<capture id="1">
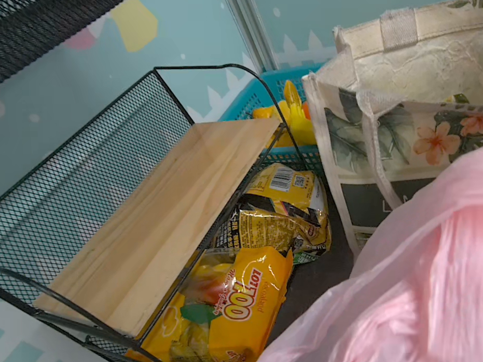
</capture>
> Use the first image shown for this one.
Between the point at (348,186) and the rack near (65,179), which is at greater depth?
The rack near (65,179)
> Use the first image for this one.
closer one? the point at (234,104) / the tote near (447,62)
The tote near (447,62)
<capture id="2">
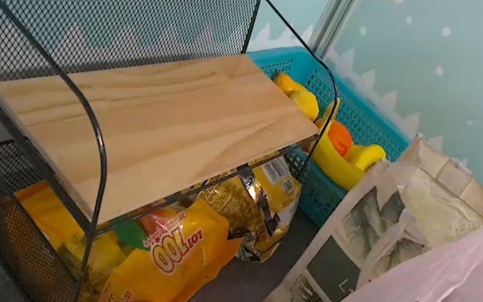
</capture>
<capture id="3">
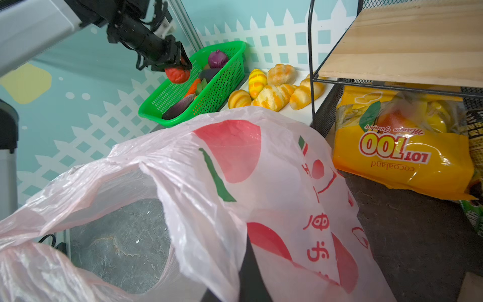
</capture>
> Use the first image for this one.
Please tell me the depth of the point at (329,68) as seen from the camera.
Approximately 306 mm
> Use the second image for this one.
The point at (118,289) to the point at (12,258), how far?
Approximately 113 mm
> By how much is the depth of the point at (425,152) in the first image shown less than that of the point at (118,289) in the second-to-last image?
163 mm
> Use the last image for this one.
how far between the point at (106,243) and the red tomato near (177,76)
Approximately 439 mm
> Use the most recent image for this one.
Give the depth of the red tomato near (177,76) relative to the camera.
Approximately 495 mm
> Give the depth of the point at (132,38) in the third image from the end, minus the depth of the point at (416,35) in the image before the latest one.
-107 mm
